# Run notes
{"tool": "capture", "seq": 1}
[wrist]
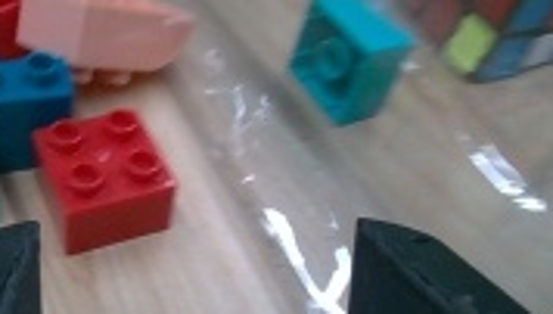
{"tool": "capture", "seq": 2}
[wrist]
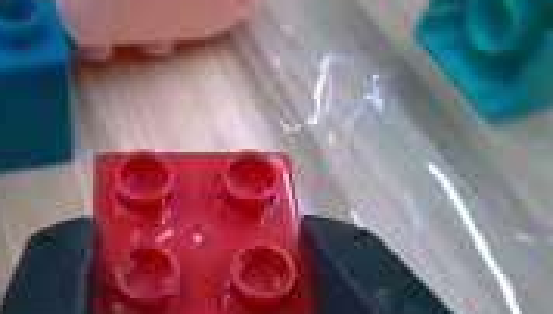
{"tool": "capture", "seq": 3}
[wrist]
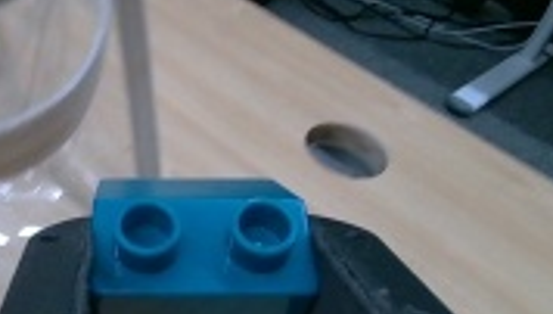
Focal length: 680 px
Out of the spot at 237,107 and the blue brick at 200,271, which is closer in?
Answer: The blue brick at 200,271.
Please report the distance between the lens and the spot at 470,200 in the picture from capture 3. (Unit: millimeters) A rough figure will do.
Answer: 410 mm or so.
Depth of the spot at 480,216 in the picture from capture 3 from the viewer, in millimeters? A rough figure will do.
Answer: Maybe 402 mm.
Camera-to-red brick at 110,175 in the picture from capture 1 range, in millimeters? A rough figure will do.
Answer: Close to 176 mm.
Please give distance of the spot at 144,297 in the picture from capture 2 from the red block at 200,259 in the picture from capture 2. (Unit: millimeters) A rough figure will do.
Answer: That's roughly 12 mm.
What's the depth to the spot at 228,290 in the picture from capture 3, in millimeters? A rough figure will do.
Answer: Its depth is about 86 mm.
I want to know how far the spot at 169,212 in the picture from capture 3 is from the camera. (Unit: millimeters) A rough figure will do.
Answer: 88 mm.
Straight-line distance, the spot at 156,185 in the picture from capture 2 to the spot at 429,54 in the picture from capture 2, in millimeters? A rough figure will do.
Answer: I get 95 mm.
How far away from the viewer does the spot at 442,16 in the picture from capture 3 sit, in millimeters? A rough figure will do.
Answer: 2087 mm from the camera.
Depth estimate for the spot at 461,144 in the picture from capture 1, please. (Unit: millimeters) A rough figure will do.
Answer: The camera is 246 mm from the spot at 461,144 in the picture from capture 1.
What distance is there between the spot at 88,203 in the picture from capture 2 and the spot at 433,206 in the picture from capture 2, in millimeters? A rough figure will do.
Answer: Just about 69 mm.
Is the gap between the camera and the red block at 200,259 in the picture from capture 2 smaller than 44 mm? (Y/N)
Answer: N
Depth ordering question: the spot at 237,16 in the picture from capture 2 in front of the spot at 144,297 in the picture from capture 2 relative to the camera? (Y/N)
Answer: N
